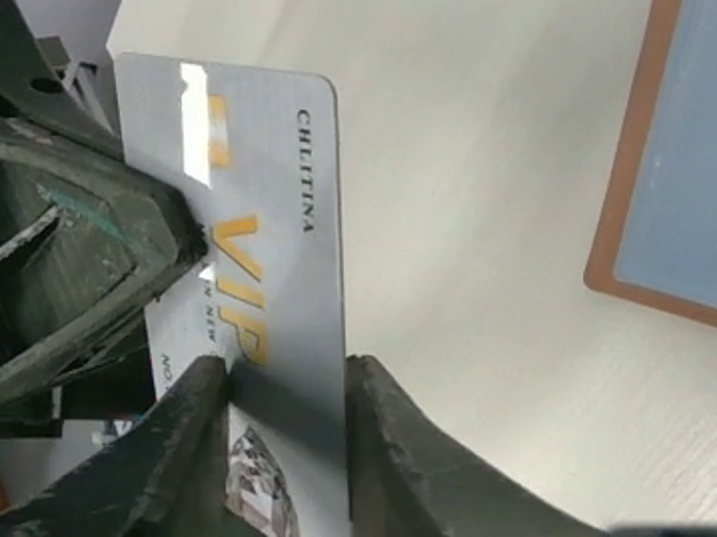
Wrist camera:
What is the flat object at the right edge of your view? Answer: A blue-grey panel with a brown border
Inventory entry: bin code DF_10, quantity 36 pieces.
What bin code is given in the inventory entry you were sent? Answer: The bin code is DF_10.
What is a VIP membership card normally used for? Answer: It is used to show that someone is a member and to get special perks or discounts.
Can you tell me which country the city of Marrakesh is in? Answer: Marrakesh is in Morocco.
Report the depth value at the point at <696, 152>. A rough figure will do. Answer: 258 mm.
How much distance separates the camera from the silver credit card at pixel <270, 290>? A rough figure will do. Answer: 135 mm.
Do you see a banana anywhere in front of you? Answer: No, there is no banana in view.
